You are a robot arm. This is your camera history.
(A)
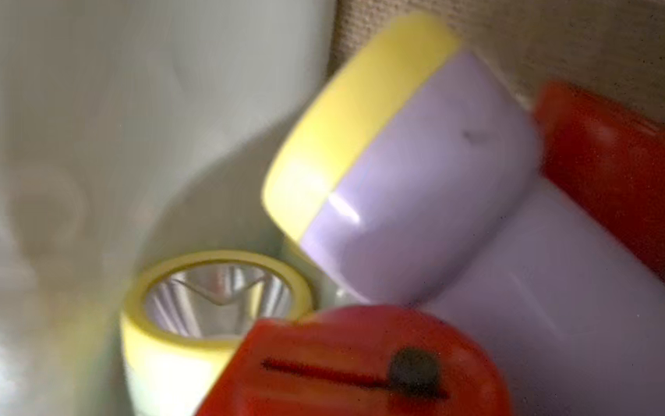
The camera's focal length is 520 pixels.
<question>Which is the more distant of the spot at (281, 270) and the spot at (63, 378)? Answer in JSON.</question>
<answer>{"result": "spot at (281, 270)"}</answer>
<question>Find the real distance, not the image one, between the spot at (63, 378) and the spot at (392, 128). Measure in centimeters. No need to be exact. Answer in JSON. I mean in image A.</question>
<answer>{"result_cm": 8}</answer>
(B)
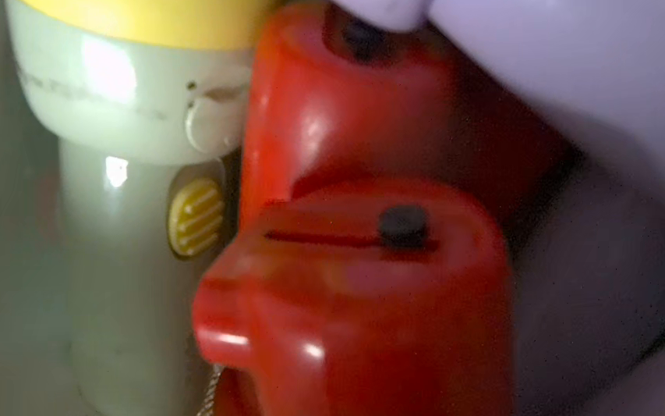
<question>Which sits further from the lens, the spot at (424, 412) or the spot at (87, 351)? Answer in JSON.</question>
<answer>{"result": "spot at (87, 351)"}</answer>
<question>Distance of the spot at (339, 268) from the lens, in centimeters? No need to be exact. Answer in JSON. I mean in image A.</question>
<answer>{"result_cm": 10}</answer>
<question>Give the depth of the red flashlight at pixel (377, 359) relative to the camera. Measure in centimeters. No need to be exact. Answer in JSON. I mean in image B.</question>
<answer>{"result_cm": 6}</answer>
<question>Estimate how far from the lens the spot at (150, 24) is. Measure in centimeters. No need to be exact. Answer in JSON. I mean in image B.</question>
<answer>{"result_cm": 9}</answer>
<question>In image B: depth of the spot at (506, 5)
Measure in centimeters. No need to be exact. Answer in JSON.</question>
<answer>{"result_cm": 7}</answer>
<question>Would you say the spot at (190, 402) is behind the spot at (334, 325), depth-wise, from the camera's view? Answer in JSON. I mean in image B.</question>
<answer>{"result": true}</answer>
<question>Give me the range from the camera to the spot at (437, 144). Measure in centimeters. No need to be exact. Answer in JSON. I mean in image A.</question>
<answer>{"result_cm": 9}</answer>
